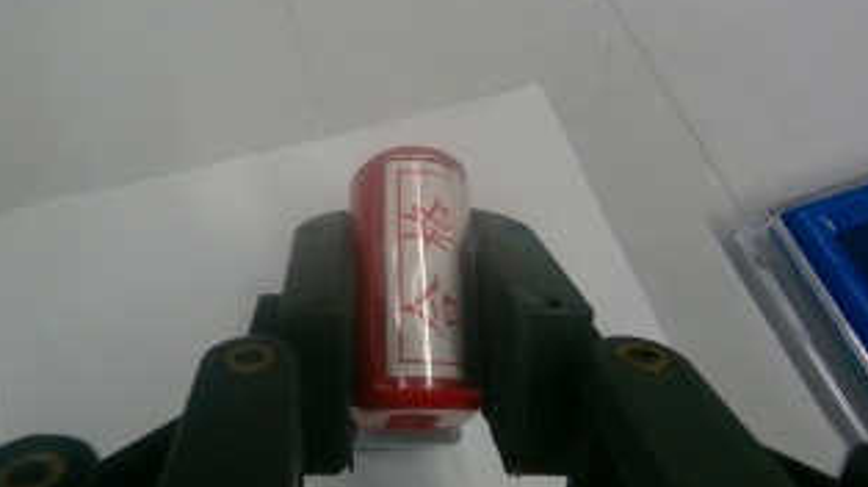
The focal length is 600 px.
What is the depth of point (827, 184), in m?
0.152
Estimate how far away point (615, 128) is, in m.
0.158
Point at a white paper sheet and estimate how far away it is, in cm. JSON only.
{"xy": [131, 269], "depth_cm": 14.0}
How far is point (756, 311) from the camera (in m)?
0.139
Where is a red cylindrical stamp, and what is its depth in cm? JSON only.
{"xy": [416, 394], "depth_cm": 8.4}
